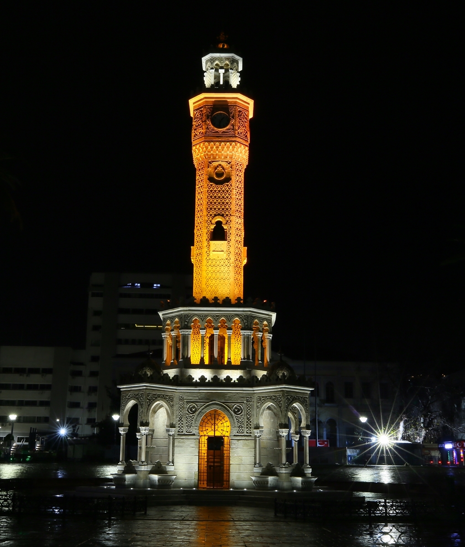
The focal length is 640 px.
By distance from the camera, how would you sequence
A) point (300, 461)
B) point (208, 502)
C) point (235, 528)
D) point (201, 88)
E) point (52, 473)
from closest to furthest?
point (235, 528) → point (208, 502) → point (201, 88) → point (52, 473) → point (300, 461)

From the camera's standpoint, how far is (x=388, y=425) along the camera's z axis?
204 feet

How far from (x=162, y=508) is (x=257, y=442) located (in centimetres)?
608

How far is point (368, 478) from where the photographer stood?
35969 mm

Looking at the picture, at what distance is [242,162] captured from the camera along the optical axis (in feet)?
109

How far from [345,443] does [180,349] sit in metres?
41.9

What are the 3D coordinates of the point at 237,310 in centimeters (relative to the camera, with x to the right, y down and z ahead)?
(21, 174, 3011)

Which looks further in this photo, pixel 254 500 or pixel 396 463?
pixel 396 463

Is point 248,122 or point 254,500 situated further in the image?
point 248,122

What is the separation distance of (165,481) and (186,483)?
125 centimetres

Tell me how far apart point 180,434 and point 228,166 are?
1351 centimetres

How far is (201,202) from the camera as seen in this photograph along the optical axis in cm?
3272

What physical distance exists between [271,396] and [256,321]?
3.81 metres

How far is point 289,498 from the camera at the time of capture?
25.4 m

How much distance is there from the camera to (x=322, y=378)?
2800 inches

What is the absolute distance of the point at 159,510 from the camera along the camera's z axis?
76.1 feet

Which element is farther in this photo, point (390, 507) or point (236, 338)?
point (236, 338)

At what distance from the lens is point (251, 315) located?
3033cm

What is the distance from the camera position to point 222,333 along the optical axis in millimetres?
31234

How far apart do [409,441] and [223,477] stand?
33.0 meters

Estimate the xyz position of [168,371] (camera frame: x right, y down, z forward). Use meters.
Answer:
(-3.02, 4.65, 30.47)

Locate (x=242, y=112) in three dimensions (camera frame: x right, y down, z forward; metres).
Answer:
(0.55, -8.46, 33.75)

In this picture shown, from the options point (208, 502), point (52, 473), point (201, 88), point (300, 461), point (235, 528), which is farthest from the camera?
point (300, 461)
